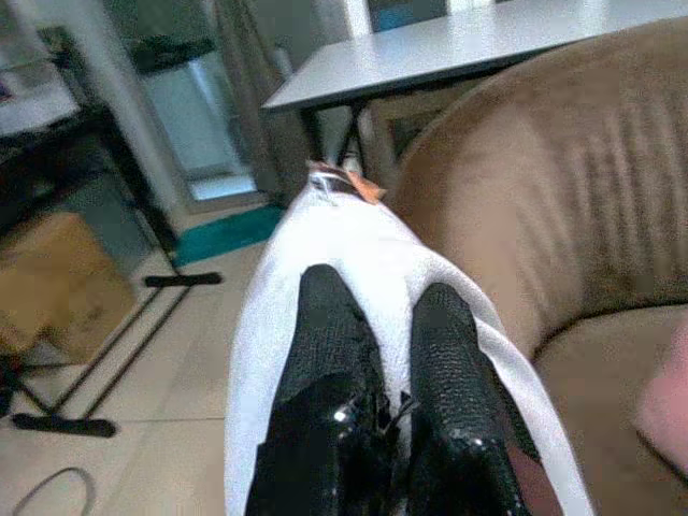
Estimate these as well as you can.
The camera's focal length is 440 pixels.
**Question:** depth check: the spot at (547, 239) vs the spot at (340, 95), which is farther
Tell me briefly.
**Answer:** Probably the spot at (340, 95).

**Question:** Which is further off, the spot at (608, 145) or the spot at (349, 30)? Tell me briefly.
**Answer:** Probably the spot at (349, 30).

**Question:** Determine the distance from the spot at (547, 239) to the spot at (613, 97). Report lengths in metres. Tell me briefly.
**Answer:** Approximately 0.208 metres.

